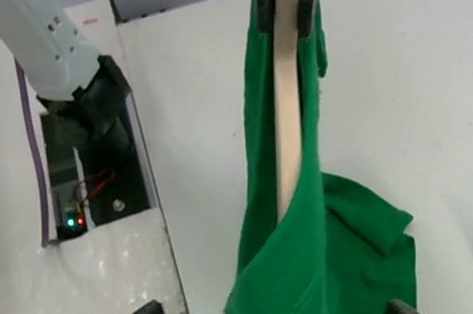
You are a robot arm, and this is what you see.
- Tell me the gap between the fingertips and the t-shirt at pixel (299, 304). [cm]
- 0.8 centimetres
